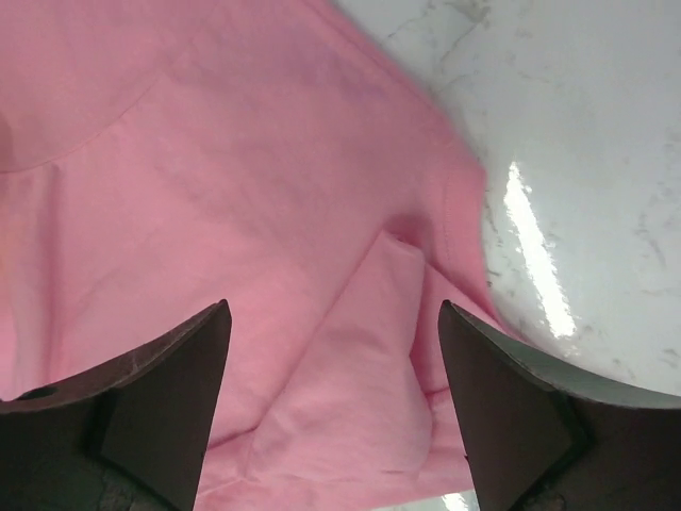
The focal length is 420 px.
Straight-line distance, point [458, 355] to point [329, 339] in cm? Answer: 13.0 cm
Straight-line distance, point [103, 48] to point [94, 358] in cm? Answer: 21.6 cm
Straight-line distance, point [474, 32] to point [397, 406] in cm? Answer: 20.5 cm
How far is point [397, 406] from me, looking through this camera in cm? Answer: 25.5 cm
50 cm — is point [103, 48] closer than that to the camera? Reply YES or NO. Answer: YES
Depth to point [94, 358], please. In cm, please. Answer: 31.0 cm
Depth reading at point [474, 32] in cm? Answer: 17.7 cm
